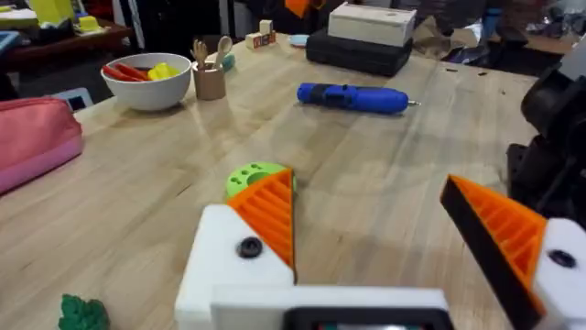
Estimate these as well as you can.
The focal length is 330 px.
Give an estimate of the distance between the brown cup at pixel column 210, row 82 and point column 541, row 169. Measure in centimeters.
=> 54.0
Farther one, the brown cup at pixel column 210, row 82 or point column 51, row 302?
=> brown cup at pixel column 210, row 82
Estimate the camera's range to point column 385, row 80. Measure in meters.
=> 0.766
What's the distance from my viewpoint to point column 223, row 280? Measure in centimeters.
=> 11.7
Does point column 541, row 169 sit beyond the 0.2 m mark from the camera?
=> Yes
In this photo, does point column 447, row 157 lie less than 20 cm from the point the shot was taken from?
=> No
